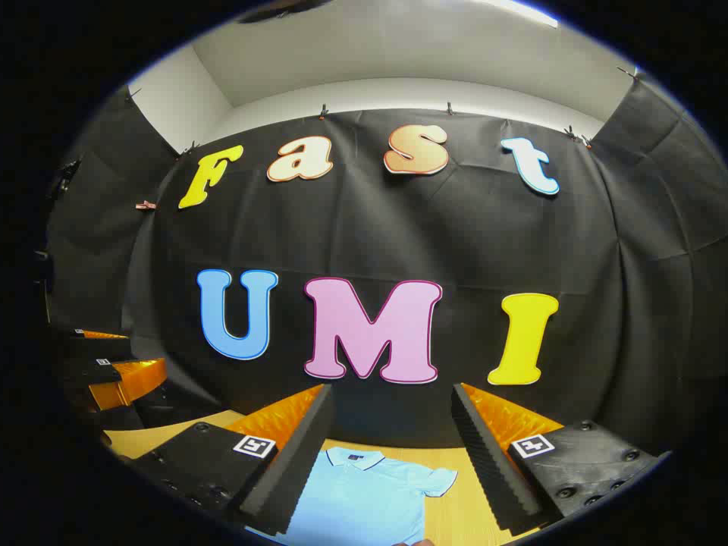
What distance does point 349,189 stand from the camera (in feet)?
2.232

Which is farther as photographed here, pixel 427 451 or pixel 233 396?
pixel 233 396

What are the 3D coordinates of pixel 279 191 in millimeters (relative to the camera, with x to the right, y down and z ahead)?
(-275, -293, 703)

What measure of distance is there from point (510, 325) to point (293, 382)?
2.076 ft

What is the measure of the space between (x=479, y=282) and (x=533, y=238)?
23.1 cm

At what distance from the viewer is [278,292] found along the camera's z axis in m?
0.650

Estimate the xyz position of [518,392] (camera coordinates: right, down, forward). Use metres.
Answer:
(0.426, 0.386, 0.503)

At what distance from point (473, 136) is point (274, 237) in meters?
0.786

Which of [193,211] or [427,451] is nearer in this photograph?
[427,451]

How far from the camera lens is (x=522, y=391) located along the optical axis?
19.68 inches

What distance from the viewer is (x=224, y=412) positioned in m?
0.665

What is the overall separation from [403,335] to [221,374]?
63.6cm

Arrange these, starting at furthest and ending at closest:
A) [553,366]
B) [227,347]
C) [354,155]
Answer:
1. [354,155]
2. [227,347]
3. [553,366]

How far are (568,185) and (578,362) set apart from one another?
684mm

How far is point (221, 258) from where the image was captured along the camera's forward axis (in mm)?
656

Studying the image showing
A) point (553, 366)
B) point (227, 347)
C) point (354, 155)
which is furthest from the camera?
point (354, 155)

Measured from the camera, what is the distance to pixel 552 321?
19.68 inches

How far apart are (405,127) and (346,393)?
3.353ft

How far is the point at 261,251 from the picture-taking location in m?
0.669

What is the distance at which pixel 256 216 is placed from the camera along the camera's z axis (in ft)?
2.258

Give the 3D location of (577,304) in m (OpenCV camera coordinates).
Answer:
(0.598, 0.098, 0.482)

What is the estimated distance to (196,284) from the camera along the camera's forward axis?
0.652 metres
